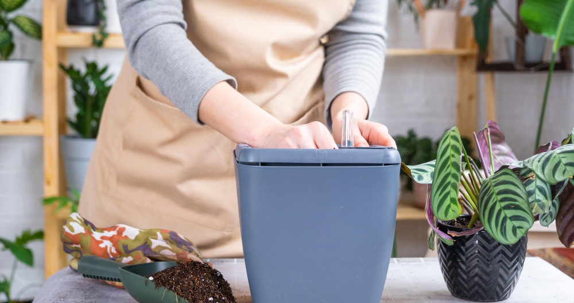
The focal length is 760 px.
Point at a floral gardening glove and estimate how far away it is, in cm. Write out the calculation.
Location: (124, 243)
Endpoints: (61, 236), (198, 251)
Span in the image = sqrt((198 - 61)**2 + (251 - 236)**2) = 138 px
True span ~ 17.5 cm
Depth = focal length * true span / span in the image = 760 * 17.5 / 138 = 96.4 cm
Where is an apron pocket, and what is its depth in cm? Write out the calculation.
Location: (174, 165)
Endpoints: (124, 101), (235, 228)
Span in the image = sqrt((235 - 124)**2 + (228 - 101)**2) = 169 px
True span ~ 27.3 cm
Depth = focal length * true span / span in the image = 760 * 27.3 / 169 = 122.8 cm
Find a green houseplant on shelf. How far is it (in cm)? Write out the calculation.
Location: (84, 119)
Endpoints: (73, 187), (93, 62)
Span in the image = sqrt((93 - 73)**2 + (187 - 62)**2) = 127 px
True span ~ 35.7 cm
Depth = focal length * true span / span in the image = 760 * 35.7 / 127 = 213.6 cm
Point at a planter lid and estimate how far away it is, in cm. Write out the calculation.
Location: (317, 156)
Endpoints: (235, 155), (400, 156)
Span in the image = sqrt((400 - 235)**2 + (156 - 155)**2) = 165 px
True span ~ 17.4 cm
Depth = focal length * true span / span in the image = 760 * 17.4 / 165 = 80.1 cm
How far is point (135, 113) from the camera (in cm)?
125.2
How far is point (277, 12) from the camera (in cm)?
119.0
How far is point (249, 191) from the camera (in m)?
0.806
